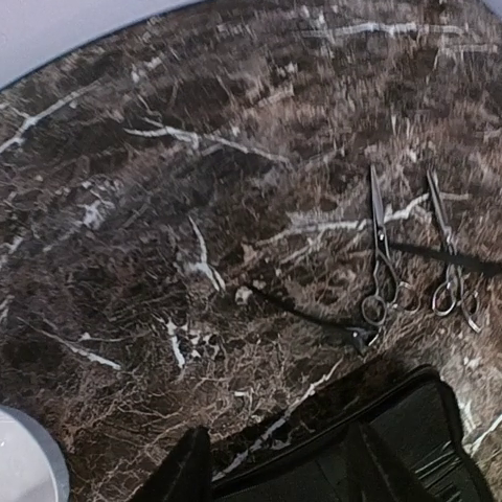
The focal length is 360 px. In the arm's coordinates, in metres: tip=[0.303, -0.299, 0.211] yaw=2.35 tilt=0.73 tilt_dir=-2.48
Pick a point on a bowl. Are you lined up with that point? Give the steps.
Bowl: at (2, 457)
Where the gripper would land if lowered straight down: (254, 391)
Offset right in the image ≈ -0.206 m
Offset up in the image ≈ -0.068 m
Image right, in the arm's axes = (cos(yaw), sin(yaw)) = (cos(2.35), sin(2.35)) = (-0.703, 0.711)
Image up, in the arm's axes = (-sin(yaw), cos(yaw)) = (-0.711, -0.703)
Move = offset right * image right + offset up * image up = -0.206 * (-0.703, 0.711) + (-0.068) * (-0.711, -0.703) = (0.193, -0.099) m
Goal = tip + move = (0.303, -0.299) + (0.193, -0.099) = (0.496, -0.398) m
Length of the move = sqrt(0.193^2 + (-0.099)^2) = 0.217 m
Lined up (within 0.02 m)? 0.217 >= 0.02, so no
